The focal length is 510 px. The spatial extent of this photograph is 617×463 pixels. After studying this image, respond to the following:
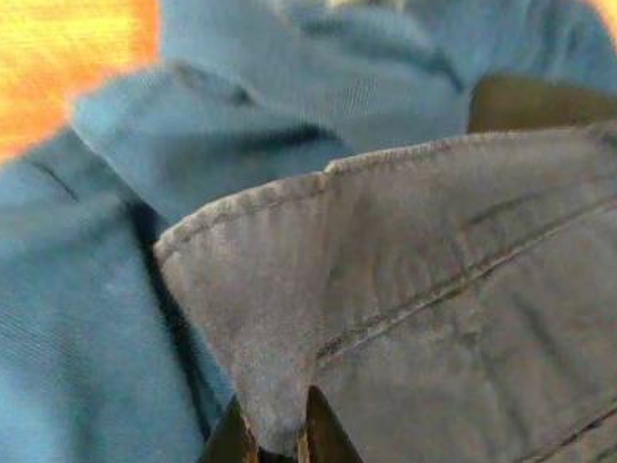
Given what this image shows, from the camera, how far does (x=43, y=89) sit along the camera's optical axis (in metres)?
0.165

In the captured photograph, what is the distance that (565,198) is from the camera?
0.194 meters

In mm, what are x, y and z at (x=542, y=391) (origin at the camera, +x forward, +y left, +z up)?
(163, -72, -50)

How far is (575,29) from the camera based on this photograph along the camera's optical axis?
223 millimetres

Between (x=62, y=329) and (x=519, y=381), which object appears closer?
(x=62, y=329)

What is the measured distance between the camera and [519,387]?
162 millimetres

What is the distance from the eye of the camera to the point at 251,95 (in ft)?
0.516

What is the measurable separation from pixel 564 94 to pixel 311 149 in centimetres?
11.1

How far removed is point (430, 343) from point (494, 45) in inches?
5.09

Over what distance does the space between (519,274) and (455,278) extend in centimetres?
2.5

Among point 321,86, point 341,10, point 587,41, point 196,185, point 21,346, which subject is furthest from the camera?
point 587,41

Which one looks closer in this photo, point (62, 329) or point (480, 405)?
point (62, 329)

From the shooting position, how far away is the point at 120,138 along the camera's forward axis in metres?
0.132

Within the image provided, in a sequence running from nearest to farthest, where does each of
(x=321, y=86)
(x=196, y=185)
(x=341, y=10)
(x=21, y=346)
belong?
(x=21, y=346) → (x=196, y=185) → (x=321, y=86) → (x=341, y=10)

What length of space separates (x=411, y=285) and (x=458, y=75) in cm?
9.4

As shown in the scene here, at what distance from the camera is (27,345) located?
119 millimetres

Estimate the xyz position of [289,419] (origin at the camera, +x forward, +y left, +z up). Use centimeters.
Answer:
(7.9, 0.3, -2.9)

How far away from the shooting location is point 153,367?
0.130 metres

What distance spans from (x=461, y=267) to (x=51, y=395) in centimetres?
12.8

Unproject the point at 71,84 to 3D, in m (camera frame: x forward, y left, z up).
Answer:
(0.169, 0.080, 0.050)

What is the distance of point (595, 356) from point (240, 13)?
16.3cm

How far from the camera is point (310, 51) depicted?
184mm

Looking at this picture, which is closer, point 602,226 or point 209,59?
point 209,59
